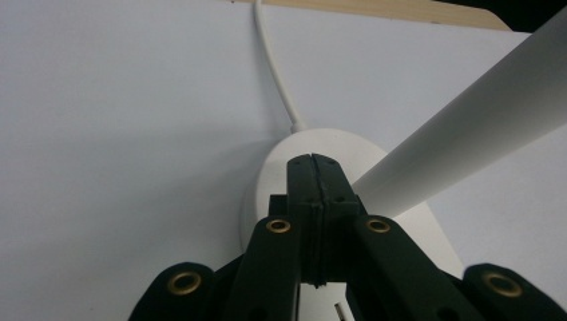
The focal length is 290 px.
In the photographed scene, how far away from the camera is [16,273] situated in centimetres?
11.2

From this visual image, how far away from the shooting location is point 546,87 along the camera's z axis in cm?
6.6

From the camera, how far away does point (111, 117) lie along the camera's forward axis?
157mm

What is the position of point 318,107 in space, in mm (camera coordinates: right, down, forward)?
(26, -40, 219)

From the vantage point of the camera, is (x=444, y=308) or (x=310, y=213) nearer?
(x=444, y=308)

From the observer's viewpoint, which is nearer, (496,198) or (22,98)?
(22,98)

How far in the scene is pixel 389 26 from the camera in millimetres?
327

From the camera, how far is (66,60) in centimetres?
16.5

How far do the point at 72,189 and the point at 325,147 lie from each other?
0.124 metres

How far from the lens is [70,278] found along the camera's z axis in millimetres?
117

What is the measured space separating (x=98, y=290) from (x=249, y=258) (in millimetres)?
95

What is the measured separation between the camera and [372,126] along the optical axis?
229 millimetres

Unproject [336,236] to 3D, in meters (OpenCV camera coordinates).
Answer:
(0.014, 0.020, 0.079)

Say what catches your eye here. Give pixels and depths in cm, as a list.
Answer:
- stem (468, 141): 8.3 cm

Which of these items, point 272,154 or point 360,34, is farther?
point 360,34

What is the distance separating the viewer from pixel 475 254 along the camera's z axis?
200 millimetres

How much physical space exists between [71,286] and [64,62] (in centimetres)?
12.4

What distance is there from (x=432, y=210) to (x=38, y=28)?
0.912 feet
